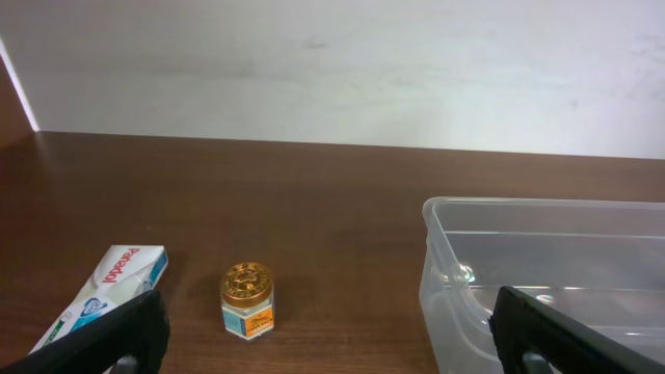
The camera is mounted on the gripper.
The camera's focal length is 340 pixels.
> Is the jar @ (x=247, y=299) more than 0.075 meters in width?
No
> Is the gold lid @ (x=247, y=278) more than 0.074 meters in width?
No
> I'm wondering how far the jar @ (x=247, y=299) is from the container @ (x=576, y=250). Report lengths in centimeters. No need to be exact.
Approx. 29 centimeters
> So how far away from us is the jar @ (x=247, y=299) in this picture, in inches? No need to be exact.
Approx. 10 inches
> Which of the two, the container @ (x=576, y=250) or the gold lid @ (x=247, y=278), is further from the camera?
The container
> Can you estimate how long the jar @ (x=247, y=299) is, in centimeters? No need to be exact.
Approx. 6 centimeters
